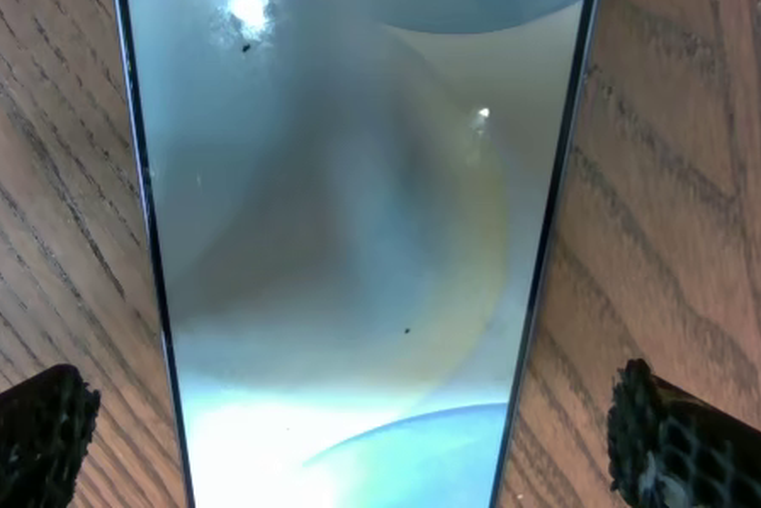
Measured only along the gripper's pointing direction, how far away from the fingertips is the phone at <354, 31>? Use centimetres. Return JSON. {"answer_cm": 2.3}
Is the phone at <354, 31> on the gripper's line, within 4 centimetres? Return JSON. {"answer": false}
